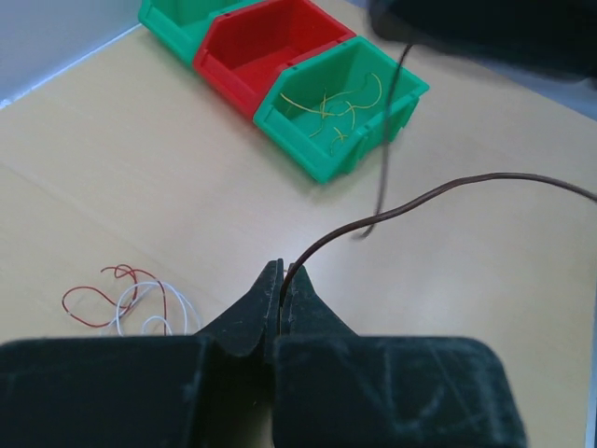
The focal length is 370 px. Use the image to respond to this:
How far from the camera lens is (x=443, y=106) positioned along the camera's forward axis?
0.56 m

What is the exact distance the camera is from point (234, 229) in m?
0.39

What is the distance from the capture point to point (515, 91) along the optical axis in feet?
2.02

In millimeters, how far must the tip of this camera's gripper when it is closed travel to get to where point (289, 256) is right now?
232

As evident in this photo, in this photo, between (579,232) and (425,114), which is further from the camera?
(425,114)

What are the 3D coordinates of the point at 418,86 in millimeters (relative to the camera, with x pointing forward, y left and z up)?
(439, -142, 173)

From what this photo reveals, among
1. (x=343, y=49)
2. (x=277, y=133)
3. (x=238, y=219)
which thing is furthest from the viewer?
(x=343, y=49)

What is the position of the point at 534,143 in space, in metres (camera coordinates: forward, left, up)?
(0.550, -0.356, 0.131)

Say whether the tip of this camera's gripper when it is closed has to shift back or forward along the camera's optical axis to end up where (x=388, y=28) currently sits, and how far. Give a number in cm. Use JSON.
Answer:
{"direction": "back", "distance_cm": 2.5}

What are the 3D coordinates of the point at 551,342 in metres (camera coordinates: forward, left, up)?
(0.383, -0.266, -0.119)

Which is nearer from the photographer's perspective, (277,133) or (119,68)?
(277,133)

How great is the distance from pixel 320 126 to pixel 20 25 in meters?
0.36

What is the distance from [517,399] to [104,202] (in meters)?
0.45

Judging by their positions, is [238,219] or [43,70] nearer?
[238,219]

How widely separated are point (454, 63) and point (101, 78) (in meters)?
0.56

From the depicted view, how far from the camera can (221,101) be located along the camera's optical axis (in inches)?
18.89

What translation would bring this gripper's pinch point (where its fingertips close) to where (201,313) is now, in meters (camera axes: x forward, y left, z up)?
(0.185, 0.086, -0.061)

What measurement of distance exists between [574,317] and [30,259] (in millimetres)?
562

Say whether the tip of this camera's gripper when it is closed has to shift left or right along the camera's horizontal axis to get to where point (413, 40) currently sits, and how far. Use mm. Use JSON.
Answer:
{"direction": "right", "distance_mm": 44}

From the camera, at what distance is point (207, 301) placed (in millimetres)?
341

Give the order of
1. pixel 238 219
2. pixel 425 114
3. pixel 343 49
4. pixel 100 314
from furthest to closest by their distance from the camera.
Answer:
pixel 425 114, pixel 343 49, pixel 238 219, pixel 100 314

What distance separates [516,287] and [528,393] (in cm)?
11.4

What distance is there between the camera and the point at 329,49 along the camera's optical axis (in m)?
0.45

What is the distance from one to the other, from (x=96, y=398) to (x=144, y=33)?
2.011ft

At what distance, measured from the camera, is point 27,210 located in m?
0.36

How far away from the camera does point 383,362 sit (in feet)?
0.11

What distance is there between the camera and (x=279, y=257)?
1.240 ft
